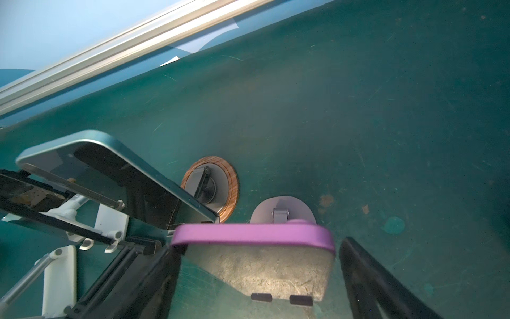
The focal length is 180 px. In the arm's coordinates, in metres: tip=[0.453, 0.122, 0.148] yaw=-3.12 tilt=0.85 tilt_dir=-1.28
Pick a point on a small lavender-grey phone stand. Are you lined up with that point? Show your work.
Small lavender-grey phone stand: pixel (281, 210)
Spot straight below the gripper: (253, 249)
Offset right in the image ≈ -0.004 m
Offset up in the image ≈ 0.021 m
Image right, in the arm's axes = (cos(yaw), sin(yaw)) = (cos(-3.12), sin(-3.12)) = (-1.000, -0.022)
Image up, in the arm's axes = (-sin(yaw), cos(yaw)) = (0.022, -1.000)
Move = offset right * image right + offset up * image up = -0.004 * (-1.000, -0.022) + 0.021 * (0.022, -1.000) = (0.004, -0.021) m
New position = tip + move = (0.453, 0.122) + (0.004, -0.021) = (0.457, 0.101) m
Distance to move = sqrt(0.004^2 + (-0.021)^2) = 0.021 m
Lined up (within 0.02 m)? 0.021 >= 0.02, so no
